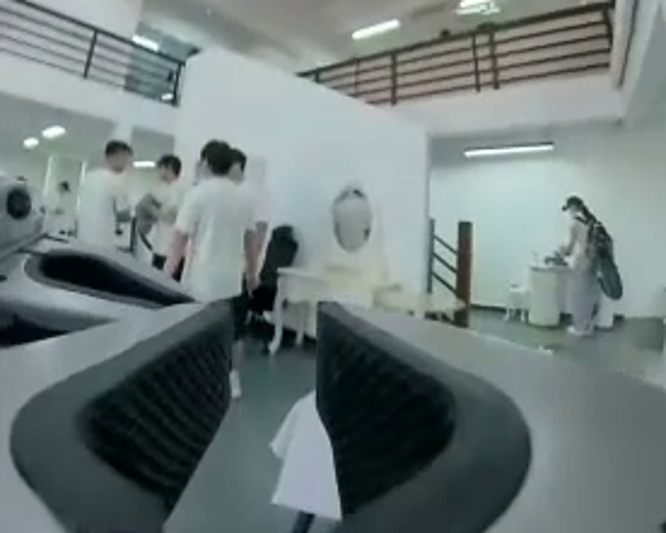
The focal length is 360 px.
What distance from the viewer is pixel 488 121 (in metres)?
4.138

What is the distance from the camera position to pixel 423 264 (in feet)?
10.193

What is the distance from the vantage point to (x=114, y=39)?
162.23 inches

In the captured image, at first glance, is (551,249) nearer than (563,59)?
No

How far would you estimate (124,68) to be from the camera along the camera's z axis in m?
4.464

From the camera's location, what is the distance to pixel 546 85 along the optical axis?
3.679 meters

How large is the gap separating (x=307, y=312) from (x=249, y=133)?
222.3 centimetres

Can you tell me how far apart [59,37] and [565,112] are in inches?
265.79

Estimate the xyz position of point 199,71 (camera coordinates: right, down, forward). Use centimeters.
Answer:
(-206.8, -292.7, 479.2)

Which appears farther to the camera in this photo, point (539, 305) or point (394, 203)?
point (539, 305)

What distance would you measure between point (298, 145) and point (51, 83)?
3520mm

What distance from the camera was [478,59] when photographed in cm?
411.7

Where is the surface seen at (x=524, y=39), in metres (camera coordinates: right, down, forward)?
(2.534, -2.603, 3.759)

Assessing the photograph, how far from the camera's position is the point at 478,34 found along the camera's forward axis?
13.271 feet

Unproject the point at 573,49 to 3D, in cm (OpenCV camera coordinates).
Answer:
(298.5, -229.2, 348.6)

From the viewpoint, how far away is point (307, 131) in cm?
369.1

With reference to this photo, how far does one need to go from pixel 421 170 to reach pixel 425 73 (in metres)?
2.422

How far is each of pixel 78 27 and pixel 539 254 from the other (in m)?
7.284

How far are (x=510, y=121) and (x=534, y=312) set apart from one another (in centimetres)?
241.6

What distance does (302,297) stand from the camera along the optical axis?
10.907ft
